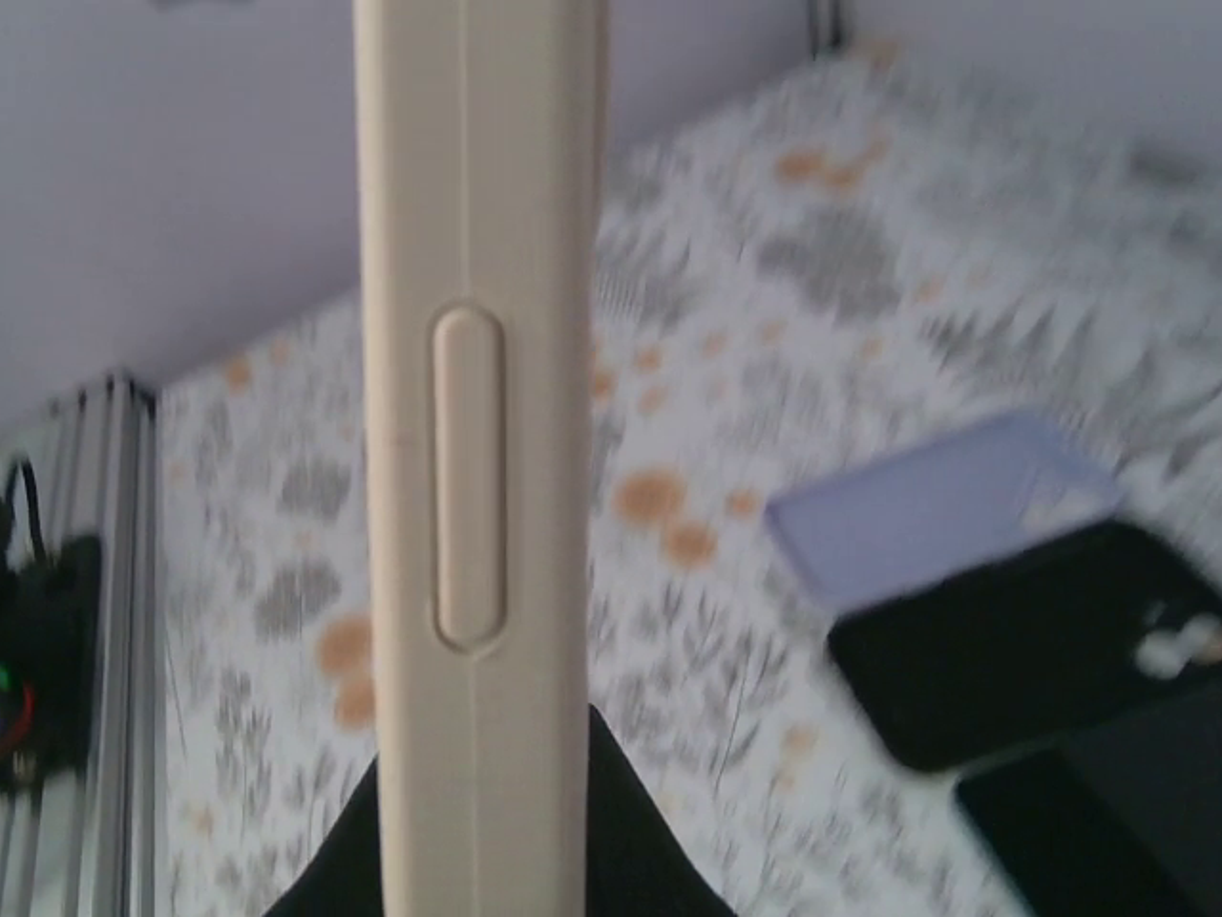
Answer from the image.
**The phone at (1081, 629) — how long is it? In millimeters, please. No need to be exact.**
150

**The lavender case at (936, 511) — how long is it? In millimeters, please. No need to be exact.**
150

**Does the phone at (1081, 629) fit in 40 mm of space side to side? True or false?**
False.

